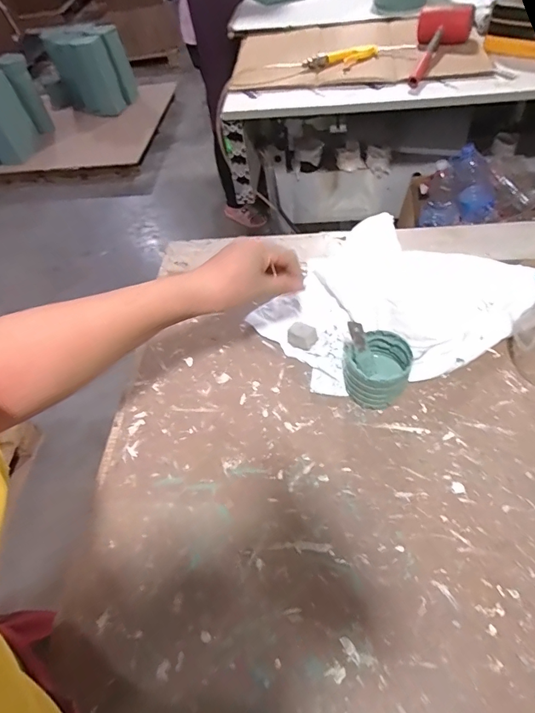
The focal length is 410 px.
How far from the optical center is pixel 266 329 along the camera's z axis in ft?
1.68

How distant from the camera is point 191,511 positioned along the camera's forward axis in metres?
0.40

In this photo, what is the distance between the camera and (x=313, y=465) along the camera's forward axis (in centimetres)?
41.2

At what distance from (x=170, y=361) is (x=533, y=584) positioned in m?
0.43

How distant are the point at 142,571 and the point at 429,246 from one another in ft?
1.83

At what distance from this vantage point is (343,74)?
1011 mm

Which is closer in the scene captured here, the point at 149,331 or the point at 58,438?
the point at 149,331

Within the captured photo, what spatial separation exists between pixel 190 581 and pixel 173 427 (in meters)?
0.16

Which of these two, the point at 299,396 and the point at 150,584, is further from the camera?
the point at 299,396

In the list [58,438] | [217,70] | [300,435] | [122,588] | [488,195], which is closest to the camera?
[122,588]

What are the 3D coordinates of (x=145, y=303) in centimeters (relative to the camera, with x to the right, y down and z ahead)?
(-10.3, -4.5, 35.0)

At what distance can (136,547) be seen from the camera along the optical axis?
385 mm

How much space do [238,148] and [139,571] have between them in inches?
40.96

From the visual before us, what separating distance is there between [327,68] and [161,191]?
1.70 metres

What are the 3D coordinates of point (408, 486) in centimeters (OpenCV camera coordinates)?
(13.7, 12.7, 38.9)

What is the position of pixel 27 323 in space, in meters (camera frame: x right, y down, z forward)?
(-0.183, -0.025, 0.316)

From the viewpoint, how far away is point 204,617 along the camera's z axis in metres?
0.35

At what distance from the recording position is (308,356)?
0.49m

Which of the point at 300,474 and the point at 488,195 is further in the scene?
the point at 488,195

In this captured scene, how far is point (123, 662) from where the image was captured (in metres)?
0.33

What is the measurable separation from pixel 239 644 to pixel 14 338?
29.9cm

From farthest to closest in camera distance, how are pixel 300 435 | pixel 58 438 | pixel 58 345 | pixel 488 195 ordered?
pixel 58 438 → pixel 488 195 → pixel 300 435 → pixel 58 345

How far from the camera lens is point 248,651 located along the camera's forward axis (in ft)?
1.07
